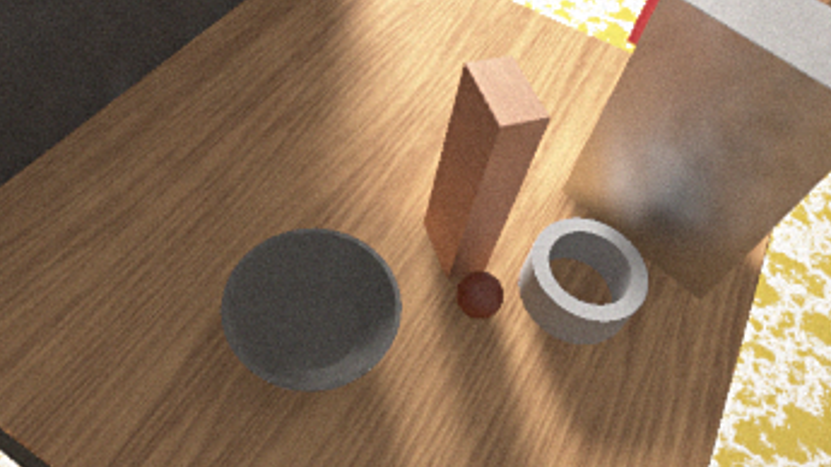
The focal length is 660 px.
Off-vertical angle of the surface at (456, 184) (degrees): 0
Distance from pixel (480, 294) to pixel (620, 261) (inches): 5.6
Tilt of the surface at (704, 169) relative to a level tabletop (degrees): 90
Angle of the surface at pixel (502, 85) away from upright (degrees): 90
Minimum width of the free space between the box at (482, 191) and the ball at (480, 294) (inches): 0.4
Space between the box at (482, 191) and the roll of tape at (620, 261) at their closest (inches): 1.3
